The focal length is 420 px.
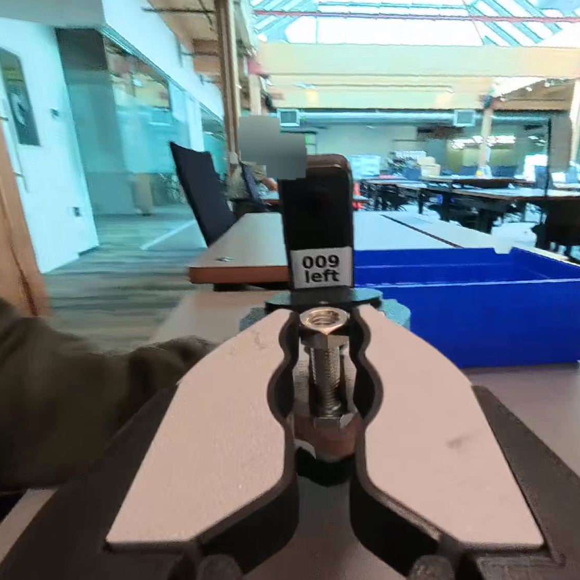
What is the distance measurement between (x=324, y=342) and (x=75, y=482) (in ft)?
0.263

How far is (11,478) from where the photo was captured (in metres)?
0.300

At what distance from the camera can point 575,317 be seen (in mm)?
428

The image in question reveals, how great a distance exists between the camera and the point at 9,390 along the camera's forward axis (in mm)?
315

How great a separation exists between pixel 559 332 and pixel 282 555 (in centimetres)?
38.5

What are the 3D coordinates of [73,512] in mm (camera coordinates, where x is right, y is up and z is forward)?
(-34, -37, 66)

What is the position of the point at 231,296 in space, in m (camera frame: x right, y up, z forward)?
(-0.100, -0.021, 0.773)

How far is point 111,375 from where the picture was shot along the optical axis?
0.330m

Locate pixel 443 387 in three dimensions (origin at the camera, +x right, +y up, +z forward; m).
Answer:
(0.035, -0.023, 0.089)

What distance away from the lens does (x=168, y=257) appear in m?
5.178

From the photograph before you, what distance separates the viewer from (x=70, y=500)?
69 millimetres

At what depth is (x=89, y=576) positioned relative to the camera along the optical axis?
0.187 ft

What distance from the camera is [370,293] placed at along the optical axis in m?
0.250

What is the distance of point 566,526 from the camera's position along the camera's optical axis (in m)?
0.058
